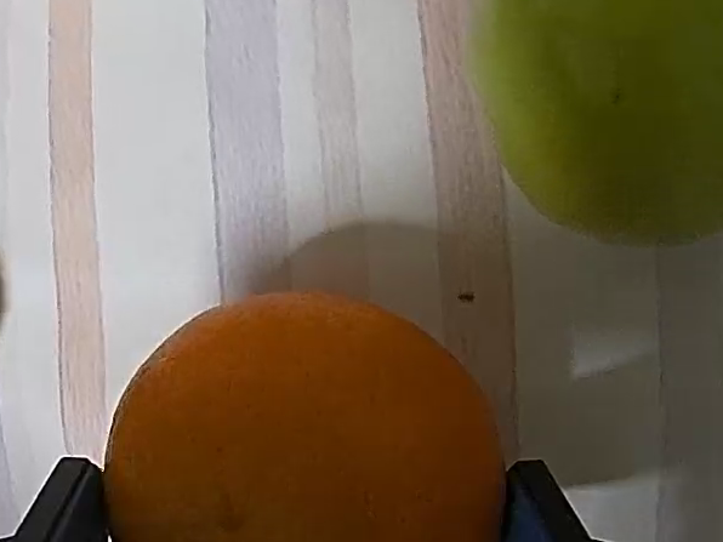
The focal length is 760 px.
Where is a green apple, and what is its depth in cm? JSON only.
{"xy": [652, 33], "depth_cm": 8.0}
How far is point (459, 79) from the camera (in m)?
0.14
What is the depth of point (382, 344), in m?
0.10
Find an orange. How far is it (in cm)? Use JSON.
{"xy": [301, 475], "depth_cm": 9.0}
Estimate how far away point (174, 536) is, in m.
0.10
